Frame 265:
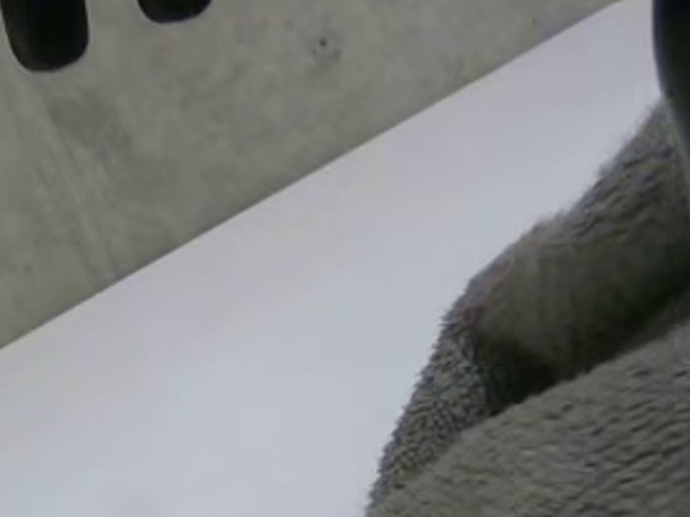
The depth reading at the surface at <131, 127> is 651 mm.
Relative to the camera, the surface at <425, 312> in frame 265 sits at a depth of 465 mm.
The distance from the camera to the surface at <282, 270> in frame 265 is 575 mm.
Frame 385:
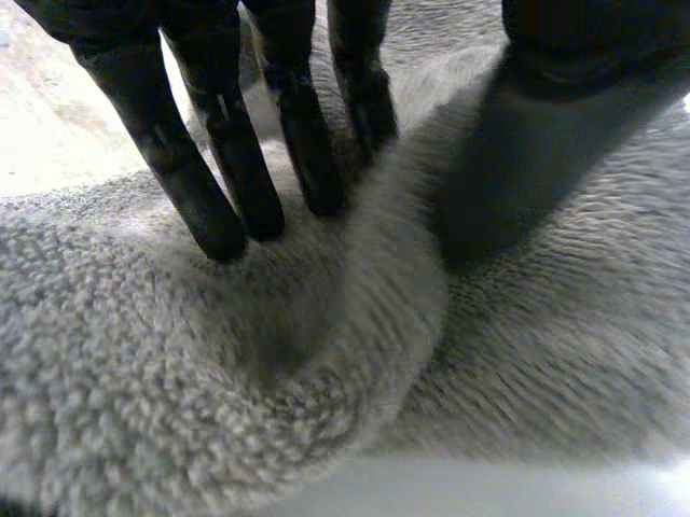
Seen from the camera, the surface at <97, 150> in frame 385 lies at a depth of 586 mm.
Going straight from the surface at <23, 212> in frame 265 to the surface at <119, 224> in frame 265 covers 66 mm.
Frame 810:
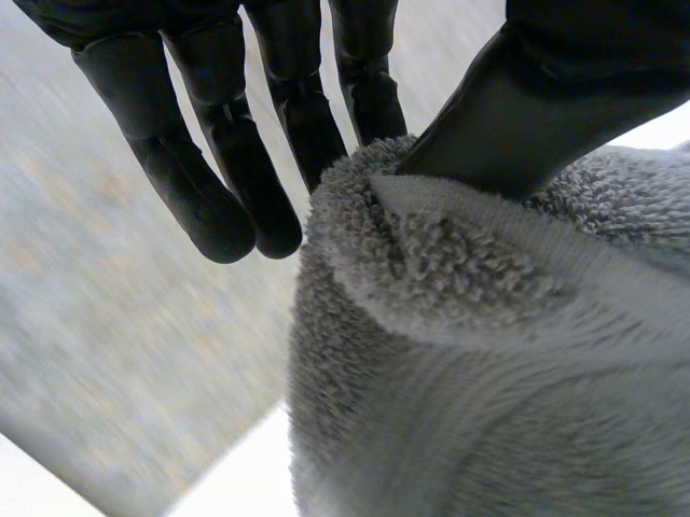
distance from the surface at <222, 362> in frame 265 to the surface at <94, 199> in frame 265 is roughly 206 mm
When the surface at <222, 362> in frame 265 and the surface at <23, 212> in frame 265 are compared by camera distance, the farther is the surface at <23, 212> in frame 265.
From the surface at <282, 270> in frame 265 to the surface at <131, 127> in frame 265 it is 159 mm.
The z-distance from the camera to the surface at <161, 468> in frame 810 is 623 mm.
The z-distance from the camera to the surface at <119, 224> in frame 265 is 655 mm.
